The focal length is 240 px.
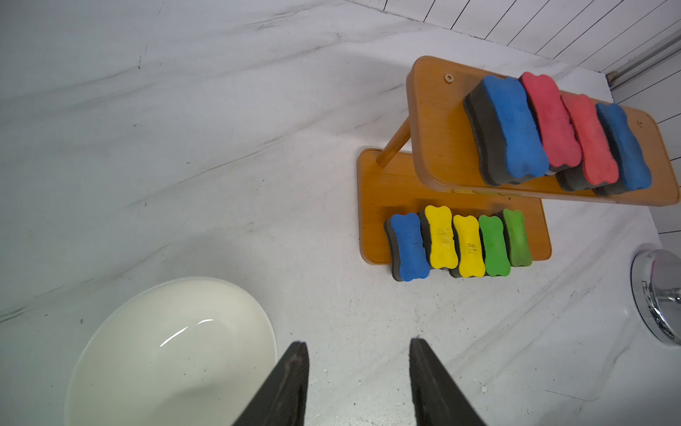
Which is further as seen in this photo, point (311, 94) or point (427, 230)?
point (311, 94)

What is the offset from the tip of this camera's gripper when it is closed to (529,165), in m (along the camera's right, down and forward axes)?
(0.113, -0.079, 0.059)

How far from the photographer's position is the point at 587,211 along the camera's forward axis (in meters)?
0.412

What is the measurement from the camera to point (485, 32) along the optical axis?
450mm

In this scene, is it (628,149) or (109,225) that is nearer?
(628,149)

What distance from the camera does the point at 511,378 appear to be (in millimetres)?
297

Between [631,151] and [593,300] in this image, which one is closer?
[631,151]

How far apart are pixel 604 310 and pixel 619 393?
0.349ft

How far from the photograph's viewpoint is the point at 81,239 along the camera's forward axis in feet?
0.683

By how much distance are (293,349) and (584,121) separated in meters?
0.248

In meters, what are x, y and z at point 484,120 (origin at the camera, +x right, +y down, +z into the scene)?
(0.091, -0.060, 0.164)

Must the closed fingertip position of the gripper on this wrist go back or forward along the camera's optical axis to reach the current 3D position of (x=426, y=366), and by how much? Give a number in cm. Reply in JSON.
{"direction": "back", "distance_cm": 1.9}

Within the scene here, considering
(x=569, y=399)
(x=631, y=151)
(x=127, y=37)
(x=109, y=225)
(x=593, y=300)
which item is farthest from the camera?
(x=593, y=300)

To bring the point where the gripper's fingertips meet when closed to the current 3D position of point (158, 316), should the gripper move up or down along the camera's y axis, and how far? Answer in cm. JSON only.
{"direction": "down", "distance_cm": 2.8}

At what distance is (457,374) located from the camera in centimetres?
27.8

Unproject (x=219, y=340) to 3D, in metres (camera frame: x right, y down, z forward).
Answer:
(-0.122, 0.108, 0.218)

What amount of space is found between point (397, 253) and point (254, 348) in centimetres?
15.9

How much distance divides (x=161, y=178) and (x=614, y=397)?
2.076 ft

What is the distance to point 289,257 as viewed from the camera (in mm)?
254

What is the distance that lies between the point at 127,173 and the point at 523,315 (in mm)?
486

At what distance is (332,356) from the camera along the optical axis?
0.245 m

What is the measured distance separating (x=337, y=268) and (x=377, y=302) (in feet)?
0.192

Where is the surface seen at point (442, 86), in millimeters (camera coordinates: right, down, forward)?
(66, -88, 176)

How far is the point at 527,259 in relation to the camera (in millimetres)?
309

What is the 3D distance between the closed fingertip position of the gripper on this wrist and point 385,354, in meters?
0.192

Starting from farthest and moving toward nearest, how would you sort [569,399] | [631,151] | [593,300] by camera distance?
[593,300] > [569,399] > [631,151]

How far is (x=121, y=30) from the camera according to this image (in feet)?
0.844
